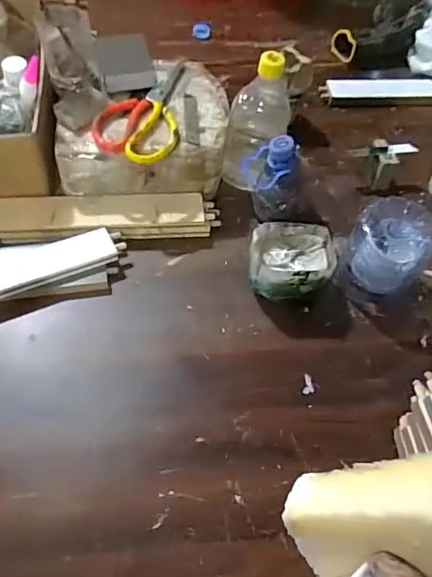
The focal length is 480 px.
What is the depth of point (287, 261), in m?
0.586
